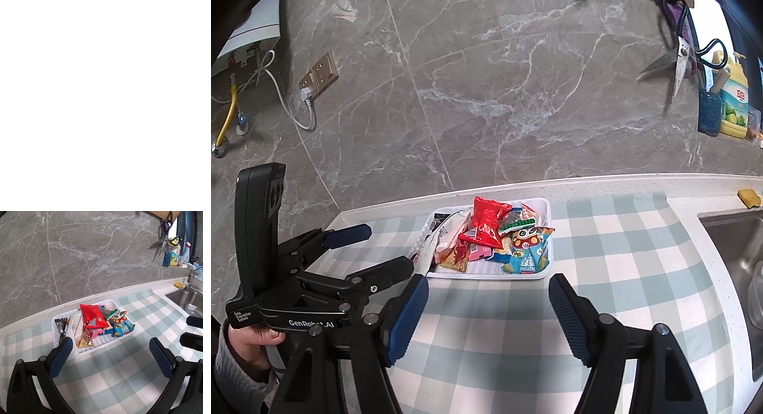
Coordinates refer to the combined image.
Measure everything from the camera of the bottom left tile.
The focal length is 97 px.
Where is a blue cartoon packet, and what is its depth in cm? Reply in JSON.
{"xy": [122, 326], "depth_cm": 36.9}
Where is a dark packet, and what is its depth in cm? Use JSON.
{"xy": [61, 328], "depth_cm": 33.0}
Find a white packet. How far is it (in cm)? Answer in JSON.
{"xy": [76, 326], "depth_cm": 34.2}
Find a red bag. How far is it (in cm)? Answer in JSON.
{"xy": [92, 317], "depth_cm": 35.5}
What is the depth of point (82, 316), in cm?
37.5
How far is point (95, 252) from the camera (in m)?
0.34
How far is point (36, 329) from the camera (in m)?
0.35
